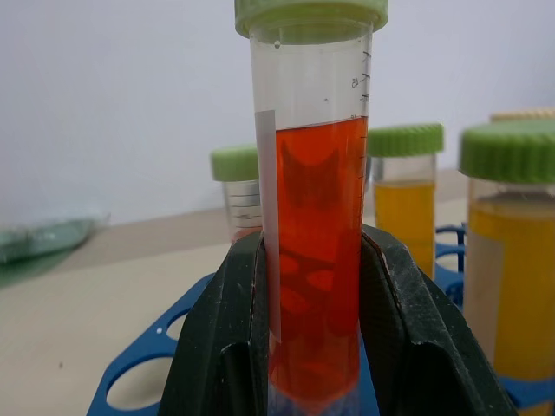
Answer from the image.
* **pixel x=244, y=175 range from camera:** 15 centimetres
* **depth of pixel x=308, y=324:** 9 centimetres
* **pixel x=303, y=135 depth from viewpoint:** 7 centimetres
